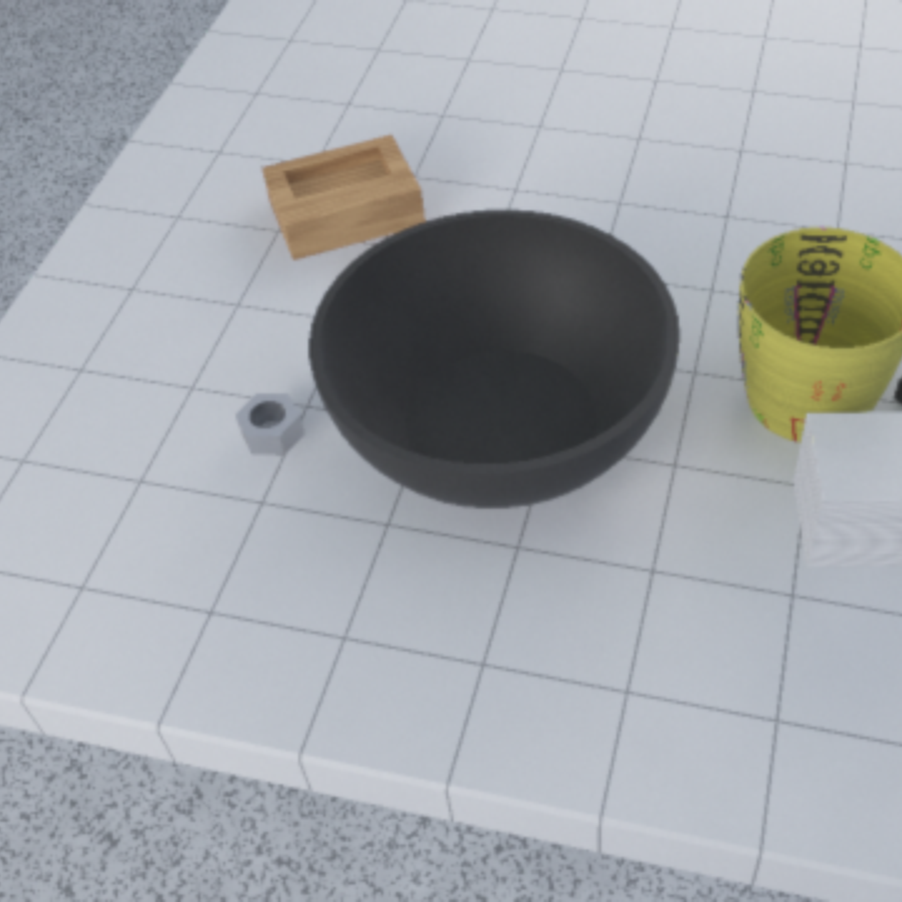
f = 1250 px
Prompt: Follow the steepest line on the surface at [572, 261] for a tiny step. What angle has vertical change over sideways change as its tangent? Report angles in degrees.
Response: 74

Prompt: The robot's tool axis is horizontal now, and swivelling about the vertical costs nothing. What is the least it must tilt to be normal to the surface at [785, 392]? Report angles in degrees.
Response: 8

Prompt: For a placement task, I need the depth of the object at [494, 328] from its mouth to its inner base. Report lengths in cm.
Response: 6

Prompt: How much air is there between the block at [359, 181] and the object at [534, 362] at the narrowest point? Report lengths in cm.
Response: 8

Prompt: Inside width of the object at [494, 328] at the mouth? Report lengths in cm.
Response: 15

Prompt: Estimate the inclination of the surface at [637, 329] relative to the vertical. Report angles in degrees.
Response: 24

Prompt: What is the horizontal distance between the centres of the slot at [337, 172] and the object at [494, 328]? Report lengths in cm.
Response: 18

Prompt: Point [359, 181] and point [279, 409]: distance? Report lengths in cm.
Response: 16

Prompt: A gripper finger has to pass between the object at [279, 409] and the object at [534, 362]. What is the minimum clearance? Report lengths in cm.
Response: 3

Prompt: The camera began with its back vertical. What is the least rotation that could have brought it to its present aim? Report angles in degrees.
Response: 50

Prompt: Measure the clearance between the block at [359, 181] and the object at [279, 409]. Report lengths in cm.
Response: 11

